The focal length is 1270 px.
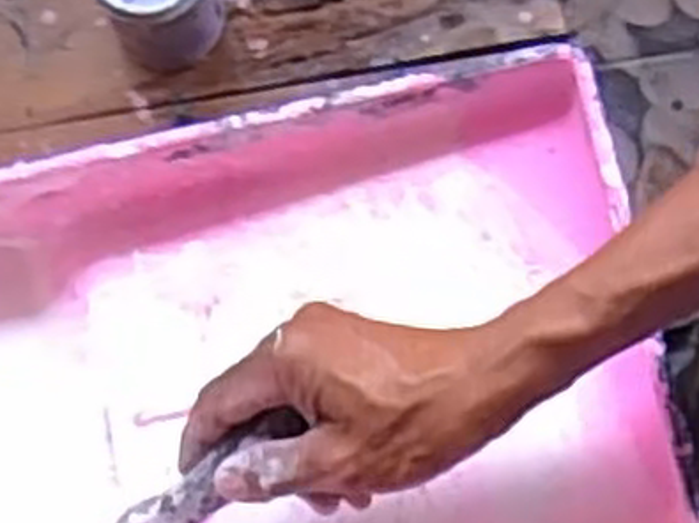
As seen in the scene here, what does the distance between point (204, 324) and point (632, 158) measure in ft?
3.094

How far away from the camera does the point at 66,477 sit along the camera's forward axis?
1.867 ft

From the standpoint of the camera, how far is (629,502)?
1.705 feet

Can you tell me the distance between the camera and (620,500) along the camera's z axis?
0.521 metres

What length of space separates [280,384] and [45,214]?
19.1cm

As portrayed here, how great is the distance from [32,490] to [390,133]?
0.224m

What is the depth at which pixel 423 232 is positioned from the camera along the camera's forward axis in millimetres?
559

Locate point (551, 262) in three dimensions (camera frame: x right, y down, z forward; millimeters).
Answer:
(87, 0, 545)

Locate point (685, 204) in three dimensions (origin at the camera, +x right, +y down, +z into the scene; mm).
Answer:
(112, -19, 416)

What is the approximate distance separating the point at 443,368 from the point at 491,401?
20 millimetres

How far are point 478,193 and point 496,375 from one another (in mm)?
142

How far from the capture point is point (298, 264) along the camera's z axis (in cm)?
56.8

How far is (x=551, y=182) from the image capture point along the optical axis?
1.810 feet

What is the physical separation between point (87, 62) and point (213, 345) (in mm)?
181

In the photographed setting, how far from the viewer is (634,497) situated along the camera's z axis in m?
0.520

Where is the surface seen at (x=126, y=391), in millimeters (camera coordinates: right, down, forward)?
(-99, 58, 573)

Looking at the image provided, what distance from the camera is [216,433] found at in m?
0.475

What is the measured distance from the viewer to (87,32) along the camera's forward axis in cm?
65.9
